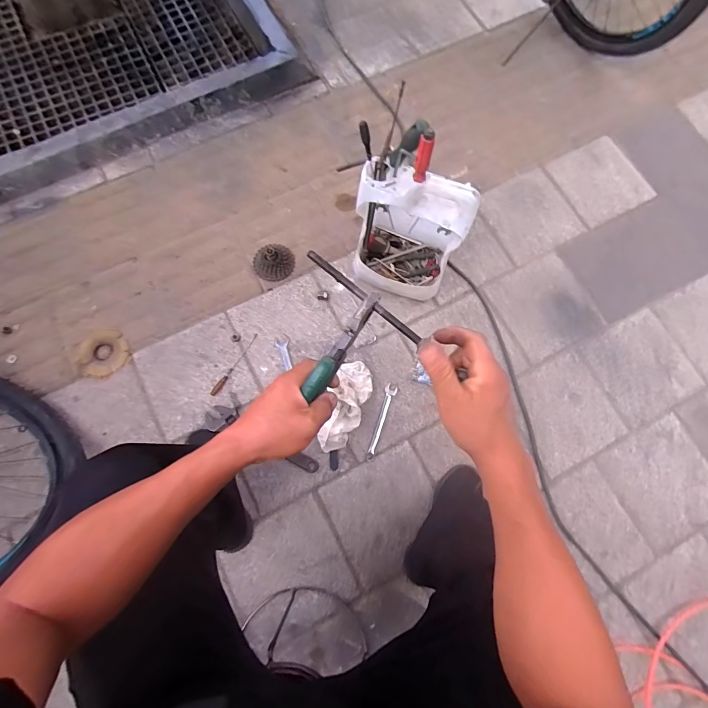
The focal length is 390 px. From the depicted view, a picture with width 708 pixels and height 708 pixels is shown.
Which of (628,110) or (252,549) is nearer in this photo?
(252,549)

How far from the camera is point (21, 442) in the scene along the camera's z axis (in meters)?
0.89

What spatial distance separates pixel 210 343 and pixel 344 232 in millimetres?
467

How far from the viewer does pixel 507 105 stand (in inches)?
47.12

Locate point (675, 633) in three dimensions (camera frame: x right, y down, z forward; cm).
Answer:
(70.7, 61.4, 86.0)

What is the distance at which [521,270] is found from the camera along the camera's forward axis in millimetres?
1062

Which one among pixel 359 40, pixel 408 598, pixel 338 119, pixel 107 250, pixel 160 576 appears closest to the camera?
pixel 160 576

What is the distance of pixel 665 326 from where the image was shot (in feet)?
3.41

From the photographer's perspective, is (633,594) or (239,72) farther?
(239,72)

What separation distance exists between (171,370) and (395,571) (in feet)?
2.29

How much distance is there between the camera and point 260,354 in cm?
99.0

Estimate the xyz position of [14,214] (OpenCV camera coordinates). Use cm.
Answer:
(-89.6, -36.9, 103.4)

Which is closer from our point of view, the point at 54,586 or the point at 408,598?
the point at 54,586

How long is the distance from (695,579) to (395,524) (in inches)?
27.16

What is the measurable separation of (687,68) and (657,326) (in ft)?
2.83

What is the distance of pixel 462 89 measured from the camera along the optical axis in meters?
1.19

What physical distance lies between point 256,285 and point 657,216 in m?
1.15

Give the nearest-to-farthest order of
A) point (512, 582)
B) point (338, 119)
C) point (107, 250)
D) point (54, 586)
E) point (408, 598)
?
point (54, 586) → point (512, 582) → point (408, 598) → point (107, 250) → point (338, 119)

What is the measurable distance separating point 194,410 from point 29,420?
355 millimetres

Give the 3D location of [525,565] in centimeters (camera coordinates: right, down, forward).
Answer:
(16.0, 19.7, 36.6)

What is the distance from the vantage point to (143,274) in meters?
1.03

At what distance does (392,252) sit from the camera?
1021 mm

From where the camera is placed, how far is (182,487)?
383mm
